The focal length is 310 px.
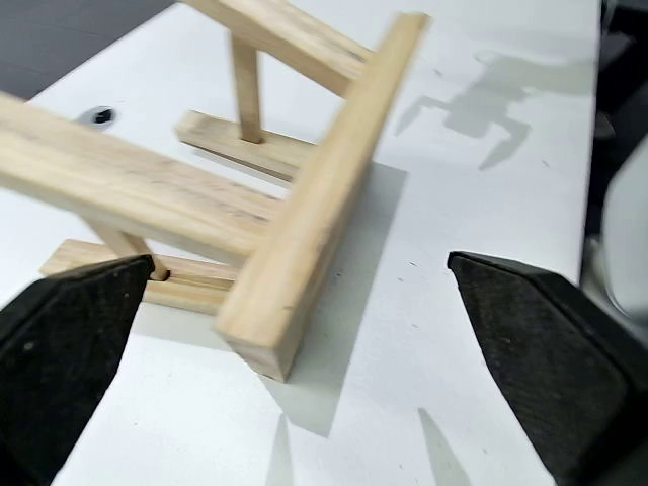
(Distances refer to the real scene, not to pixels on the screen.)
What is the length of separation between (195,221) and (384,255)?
0.542ft

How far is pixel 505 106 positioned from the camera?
1.141 ft

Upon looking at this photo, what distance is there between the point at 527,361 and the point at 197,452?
0.189 meters

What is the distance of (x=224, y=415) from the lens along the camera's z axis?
0.627ft

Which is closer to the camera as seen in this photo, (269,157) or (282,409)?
(282,409)

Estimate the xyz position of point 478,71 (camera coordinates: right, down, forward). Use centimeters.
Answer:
(19.8, -22.6, 38.0)

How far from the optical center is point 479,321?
0.270 feet

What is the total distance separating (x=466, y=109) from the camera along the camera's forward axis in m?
0.345

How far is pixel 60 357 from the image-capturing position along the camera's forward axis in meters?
0.062

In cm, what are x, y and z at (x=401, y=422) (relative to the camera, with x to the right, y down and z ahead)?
(5.1, 10.4, 18.9)

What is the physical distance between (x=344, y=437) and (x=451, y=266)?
0.138 metres

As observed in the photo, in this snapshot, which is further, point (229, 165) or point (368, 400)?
point (229, 165)

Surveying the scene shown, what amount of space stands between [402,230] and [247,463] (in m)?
0.199

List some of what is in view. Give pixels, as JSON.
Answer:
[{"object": "seat board", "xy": [315, 203]}]

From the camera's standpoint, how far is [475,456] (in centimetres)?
17.8

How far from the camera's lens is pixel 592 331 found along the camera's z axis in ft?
0.174

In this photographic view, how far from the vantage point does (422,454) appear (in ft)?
0.590

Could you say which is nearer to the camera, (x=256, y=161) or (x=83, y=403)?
(x=83, y=403)
